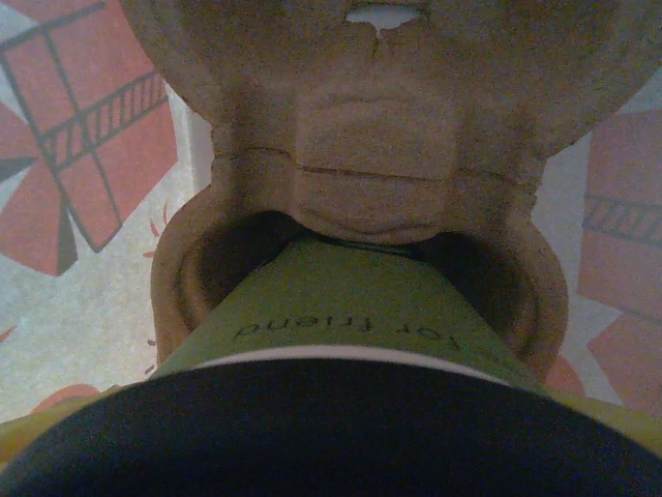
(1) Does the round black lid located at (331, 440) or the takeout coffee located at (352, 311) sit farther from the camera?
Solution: I'd go with the takeout coffee.
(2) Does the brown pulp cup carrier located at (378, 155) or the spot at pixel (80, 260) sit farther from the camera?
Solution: I'd go with the spot at pixel (80, 260).
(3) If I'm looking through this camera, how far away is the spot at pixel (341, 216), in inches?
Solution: Looks like 3.6 inches.
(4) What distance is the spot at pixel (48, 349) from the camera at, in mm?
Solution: Close to 168 millimeters.
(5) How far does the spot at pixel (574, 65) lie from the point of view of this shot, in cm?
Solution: It's 9.2 centimeters away.
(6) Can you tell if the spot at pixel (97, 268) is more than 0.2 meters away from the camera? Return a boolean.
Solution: False
